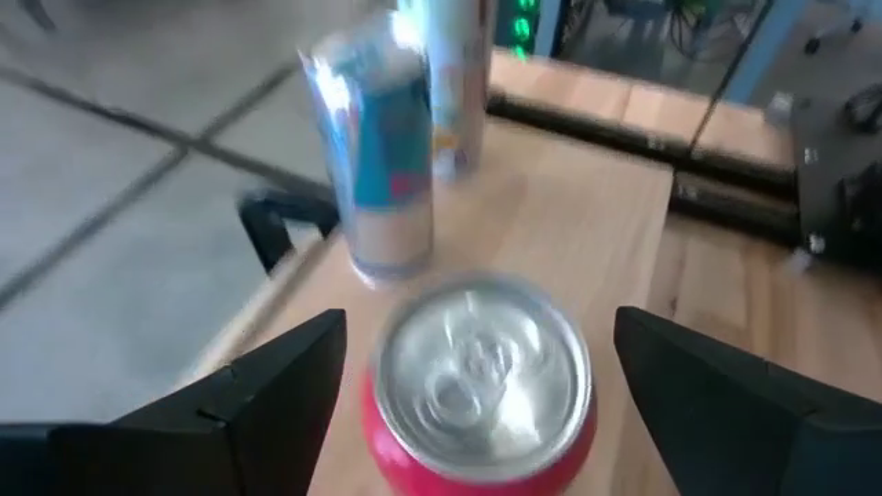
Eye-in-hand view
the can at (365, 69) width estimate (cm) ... 5
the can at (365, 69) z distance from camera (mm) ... 163
